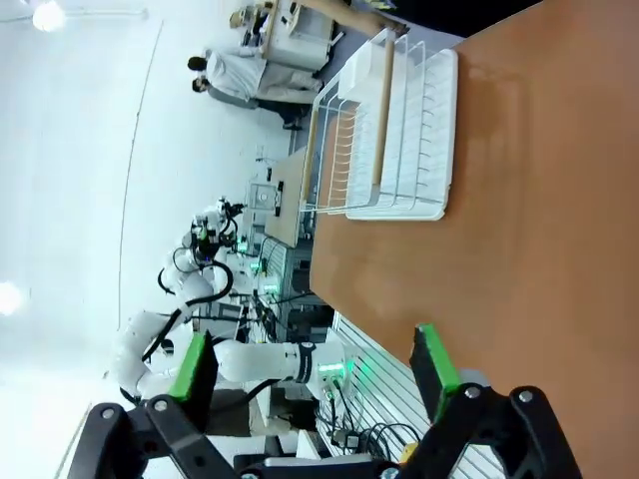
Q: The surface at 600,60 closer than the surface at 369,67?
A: yes
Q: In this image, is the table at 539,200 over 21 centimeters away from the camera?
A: yes
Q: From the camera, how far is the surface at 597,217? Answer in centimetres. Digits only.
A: 30.8
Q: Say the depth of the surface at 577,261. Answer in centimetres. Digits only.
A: 33.2
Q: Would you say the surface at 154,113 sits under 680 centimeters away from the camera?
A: yes
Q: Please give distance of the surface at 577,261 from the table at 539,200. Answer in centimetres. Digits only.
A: 9.9
